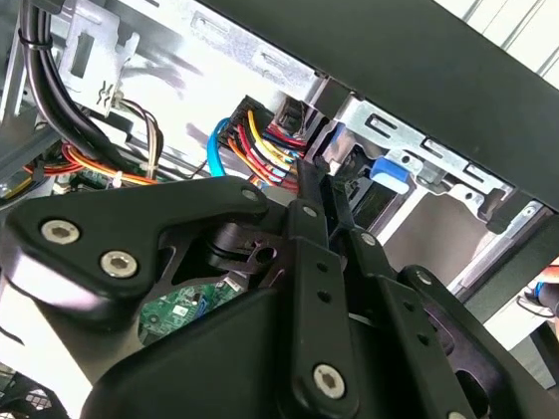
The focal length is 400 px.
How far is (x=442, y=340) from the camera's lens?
10.6 cm

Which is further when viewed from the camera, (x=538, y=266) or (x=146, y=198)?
(x=538, y=266)

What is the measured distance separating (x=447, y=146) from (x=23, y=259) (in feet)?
0.453

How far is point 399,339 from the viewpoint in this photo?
0.269 feet

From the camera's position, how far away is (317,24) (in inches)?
4.94

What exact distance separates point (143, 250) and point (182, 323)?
0.360 metres

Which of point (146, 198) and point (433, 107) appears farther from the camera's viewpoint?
point (433, 107)

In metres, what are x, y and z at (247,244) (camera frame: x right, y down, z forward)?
(-0.009, 0.010, 0.113)

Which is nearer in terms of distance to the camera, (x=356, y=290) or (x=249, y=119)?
(x=356, y=290)

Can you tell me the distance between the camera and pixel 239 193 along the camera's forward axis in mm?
112

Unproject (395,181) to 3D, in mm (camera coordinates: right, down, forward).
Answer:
(48, -12, 165)

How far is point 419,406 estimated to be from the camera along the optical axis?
0.068 metres

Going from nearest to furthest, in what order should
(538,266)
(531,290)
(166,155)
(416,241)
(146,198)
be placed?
1. (146,198)
2. (538,266)
3. (416,241)
4. (166,155)
5. (531,290)

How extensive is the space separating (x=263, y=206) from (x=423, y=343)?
5.6cm

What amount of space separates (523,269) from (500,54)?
98 mm

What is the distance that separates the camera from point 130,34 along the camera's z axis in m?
0.231

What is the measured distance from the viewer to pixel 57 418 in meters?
0.343

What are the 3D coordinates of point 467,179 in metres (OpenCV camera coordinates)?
(0.077, -0.012, 0.159)

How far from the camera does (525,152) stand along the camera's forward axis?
0.486ft

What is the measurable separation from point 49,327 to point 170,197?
3.9 centimetres

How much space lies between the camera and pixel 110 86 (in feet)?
0.801

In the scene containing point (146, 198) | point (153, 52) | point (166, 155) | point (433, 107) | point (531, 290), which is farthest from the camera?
point (531, 290)
